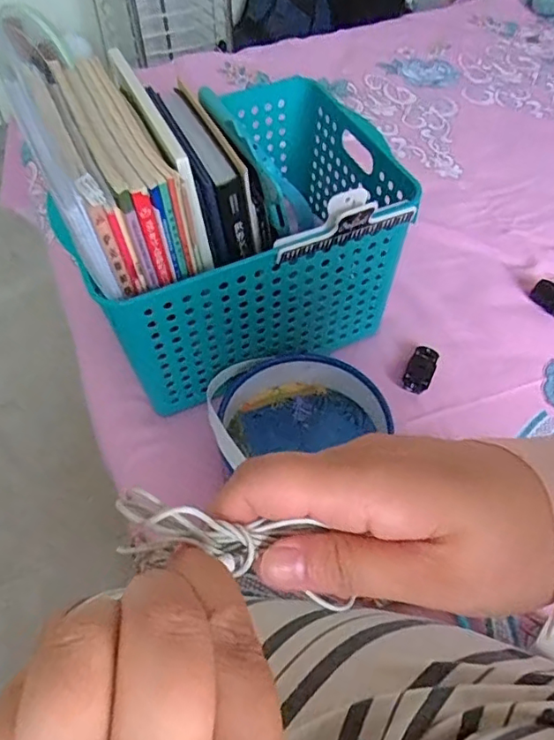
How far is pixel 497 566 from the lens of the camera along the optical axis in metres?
0.174

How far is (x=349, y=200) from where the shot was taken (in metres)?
0.520

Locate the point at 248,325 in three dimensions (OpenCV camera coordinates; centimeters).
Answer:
(-3.0, -4.6, 59.7)

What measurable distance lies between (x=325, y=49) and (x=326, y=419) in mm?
902

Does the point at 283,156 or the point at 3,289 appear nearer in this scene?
the point at 283,156

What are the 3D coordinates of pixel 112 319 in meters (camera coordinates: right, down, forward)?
(-0.146, -0.045, 0.508)

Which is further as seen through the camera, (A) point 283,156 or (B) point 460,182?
(B) point 460,182

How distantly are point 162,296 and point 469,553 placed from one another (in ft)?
1.288

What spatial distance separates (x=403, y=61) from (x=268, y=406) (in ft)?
2.780

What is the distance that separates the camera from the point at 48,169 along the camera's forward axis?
0.439 metres

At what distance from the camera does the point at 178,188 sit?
46.1 cm

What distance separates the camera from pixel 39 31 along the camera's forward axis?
1.419m

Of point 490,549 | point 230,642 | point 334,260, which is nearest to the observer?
point 230,642

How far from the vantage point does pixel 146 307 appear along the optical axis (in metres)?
0.513

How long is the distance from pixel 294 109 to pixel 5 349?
1.067m

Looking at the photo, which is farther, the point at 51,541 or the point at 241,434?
the point at 51,541

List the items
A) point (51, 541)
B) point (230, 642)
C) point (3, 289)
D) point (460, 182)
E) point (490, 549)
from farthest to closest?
point (3, 289)
point (51, 541)
point (460, 182)
point (490, 549)
point (230, 642)

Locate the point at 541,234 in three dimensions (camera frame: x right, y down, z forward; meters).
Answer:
(0.391, -0.200, 0.846)

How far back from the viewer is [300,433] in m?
0.634

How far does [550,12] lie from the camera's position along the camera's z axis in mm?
1194

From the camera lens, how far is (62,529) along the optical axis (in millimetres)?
1107

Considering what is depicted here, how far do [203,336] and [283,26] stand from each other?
4.902ft

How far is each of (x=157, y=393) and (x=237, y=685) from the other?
0.521m
